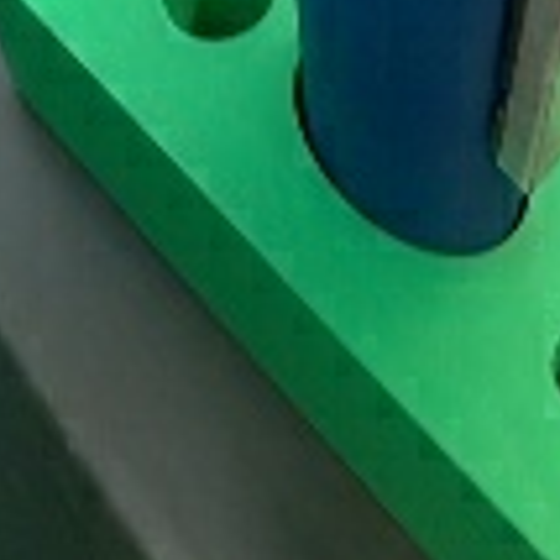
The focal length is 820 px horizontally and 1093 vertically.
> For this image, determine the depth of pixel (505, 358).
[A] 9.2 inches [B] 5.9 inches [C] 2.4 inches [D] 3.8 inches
[B] 5.9 inches
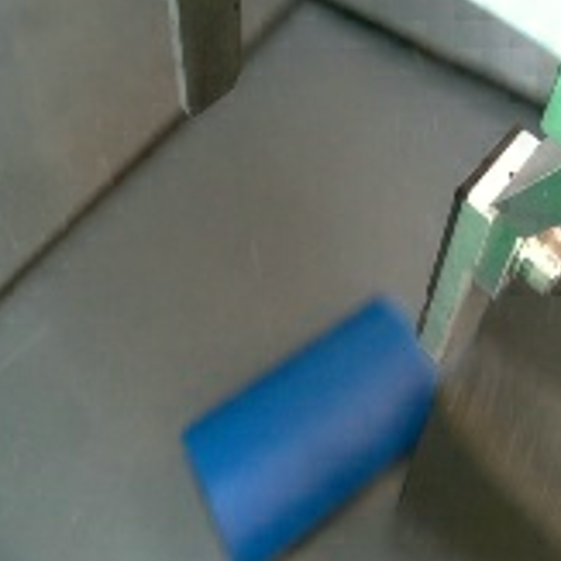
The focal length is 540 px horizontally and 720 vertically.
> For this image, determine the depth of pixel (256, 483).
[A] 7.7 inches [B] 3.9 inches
[A] 7.7 inches
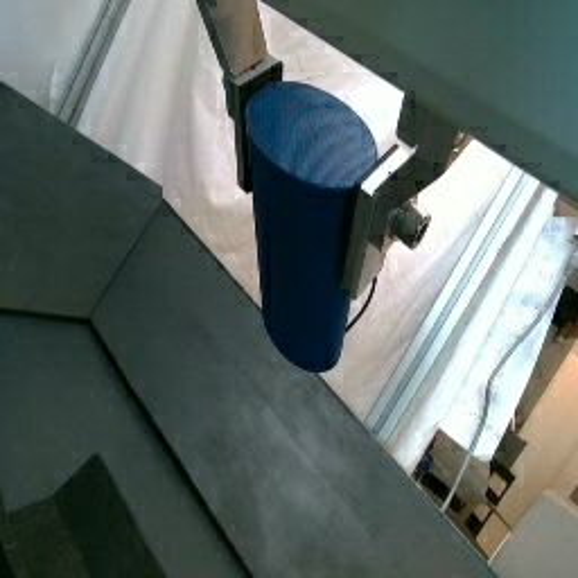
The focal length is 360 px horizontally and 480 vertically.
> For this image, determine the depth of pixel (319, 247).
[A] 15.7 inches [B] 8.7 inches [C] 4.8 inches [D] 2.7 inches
[C] 4.8 inches
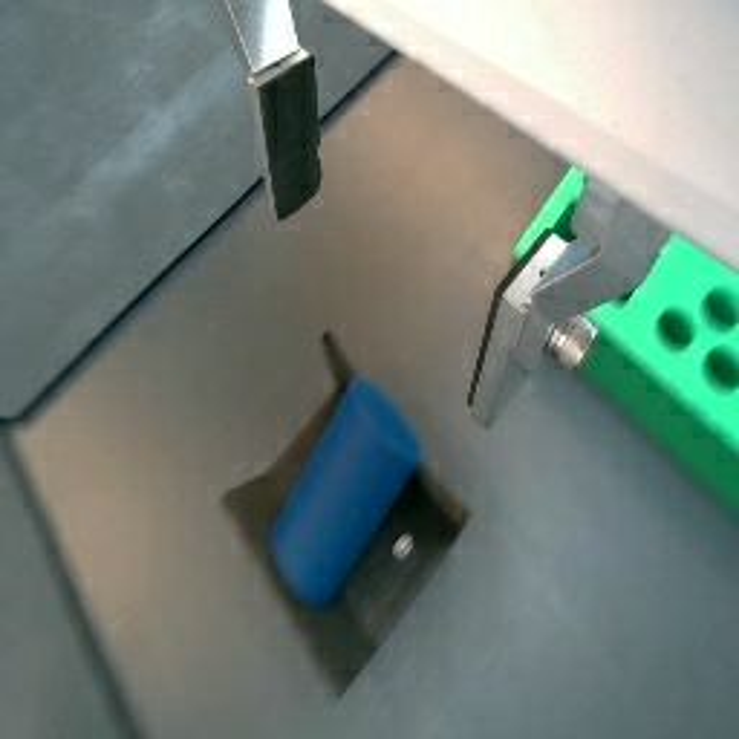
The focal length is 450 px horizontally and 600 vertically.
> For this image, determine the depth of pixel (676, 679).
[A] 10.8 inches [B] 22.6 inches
[A] 10.8 inches
